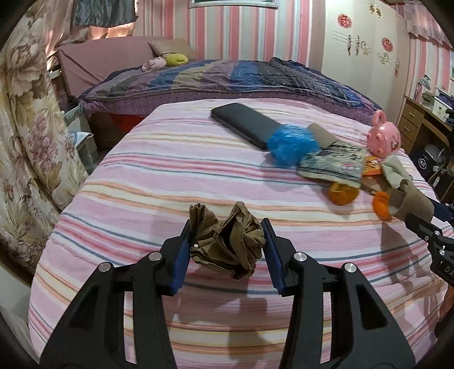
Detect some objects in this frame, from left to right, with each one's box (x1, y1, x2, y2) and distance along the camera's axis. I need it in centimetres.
bed: [29, 99, 446, 369]; 18.3 cm
black rectangular case: [211, 103, 281, 150]; 28.6 cm
blue plastic bag: [267, 124, 320, 167]; 20.4 cm
orange fruit: [328, 183, 359, 206]; 17.4 cm
orange snack wrapper: [362, 156, 382, 177]; 22.0 cm

